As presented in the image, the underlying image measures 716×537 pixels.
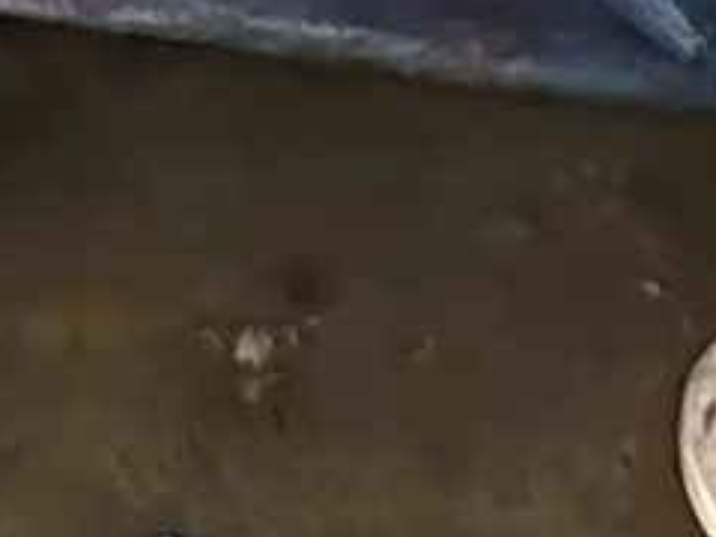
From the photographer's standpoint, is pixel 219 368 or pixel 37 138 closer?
pixel 219 368

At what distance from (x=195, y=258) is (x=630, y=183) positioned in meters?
0.151

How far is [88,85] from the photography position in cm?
60.7

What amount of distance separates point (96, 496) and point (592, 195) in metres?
0.202

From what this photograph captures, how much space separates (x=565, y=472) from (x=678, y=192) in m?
0.132

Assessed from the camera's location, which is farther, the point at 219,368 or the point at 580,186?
the point at 580,186

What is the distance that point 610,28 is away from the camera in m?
0.624

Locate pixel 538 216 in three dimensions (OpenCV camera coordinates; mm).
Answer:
(60, -17, 595)

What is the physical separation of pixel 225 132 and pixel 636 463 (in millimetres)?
188

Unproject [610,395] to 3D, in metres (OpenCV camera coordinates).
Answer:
(0.077, 0.039, 0.546)

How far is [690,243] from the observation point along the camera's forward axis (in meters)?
0.584

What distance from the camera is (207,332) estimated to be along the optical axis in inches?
21.74

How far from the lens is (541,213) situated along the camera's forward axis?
59.6 centimetres

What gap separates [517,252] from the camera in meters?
0.584

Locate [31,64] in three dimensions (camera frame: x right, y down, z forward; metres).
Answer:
(-0.110, -0.069, 0.602)

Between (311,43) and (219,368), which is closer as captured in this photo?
(219,368)

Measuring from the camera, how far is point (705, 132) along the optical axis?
625 mm

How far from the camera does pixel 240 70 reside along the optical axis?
0.614 m

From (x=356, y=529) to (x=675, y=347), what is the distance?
12.5 centimetres

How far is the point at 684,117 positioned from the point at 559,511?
181 millimetres

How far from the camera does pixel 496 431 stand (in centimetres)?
53.6
